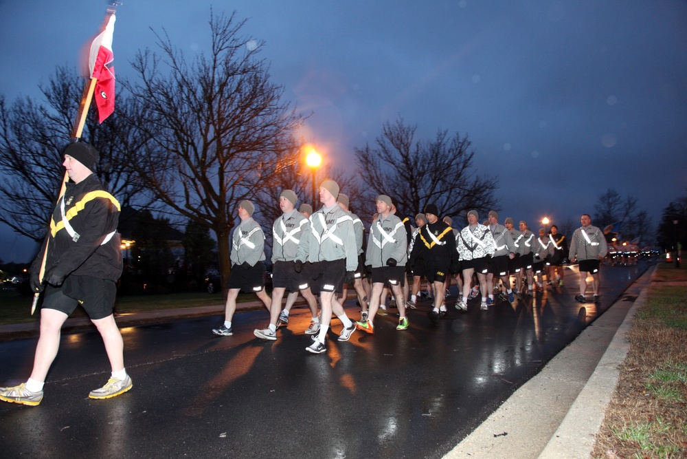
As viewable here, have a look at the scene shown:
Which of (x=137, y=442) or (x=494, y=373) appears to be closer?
(x=137, y=442)

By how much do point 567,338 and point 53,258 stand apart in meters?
6.33

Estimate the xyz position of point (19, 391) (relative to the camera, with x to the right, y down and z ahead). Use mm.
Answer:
(-2605, 1304, 3916)

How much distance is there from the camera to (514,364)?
5.29 metres

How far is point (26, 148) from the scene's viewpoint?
1745 centimetres

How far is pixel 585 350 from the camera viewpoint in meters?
5.66

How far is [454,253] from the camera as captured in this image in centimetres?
882

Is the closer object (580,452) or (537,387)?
(580,452)

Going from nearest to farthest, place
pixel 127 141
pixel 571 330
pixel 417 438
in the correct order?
pixel 417 438, pixel 571 330, pixel 127 141

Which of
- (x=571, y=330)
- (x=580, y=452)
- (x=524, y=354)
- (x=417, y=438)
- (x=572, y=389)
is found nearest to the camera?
(x=580, y=452)

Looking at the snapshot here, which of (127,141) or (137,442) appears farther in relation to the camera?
(127,141)

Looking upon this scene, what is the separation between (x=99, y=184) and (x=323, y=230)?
2793 millimetres

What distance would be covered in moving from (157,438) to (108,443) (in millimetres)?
297

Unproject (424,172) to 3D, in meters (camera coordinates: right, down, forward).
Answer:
(4.29, -3.01, 25.67)

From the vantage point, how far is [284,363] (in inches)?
211

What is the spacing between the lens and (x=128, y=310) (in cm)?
1302

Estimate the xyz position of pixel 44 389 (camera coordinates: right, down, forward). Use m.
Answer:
(-2.71, 1.44, 4.41)

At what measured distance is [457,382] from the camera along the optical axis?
4590 mm

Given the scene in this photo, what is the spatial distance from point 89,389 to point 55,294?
103 cm

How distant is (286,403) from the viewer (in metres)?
3.98

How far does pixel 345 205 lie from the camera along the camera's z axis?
27.9ft

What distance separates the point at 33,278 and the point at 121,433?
1507mm

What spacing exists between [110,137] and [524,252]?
14785 millimetres
